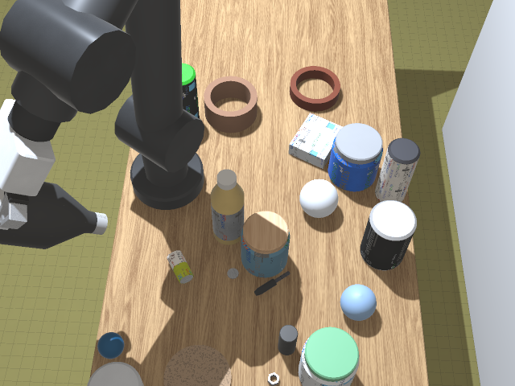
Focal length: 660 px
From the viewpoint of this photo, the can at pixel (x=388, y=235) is 40.1 inches away.
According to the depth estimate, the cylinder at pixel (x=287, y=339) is 38.5 inches from the camera.
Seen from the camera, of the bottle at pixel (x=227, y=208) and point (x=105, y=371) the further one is the bottle at pixel (x=227, y=208).
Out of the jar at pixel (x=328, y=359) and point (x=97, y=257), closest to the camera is the jar at pixel (x=328, y=359).
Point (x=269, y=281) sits 42.6 inches from the camera.
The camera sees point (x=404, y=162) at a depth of 42.0 inches.
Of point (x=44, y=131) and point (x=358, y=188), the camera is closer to point (x=44, y=131).
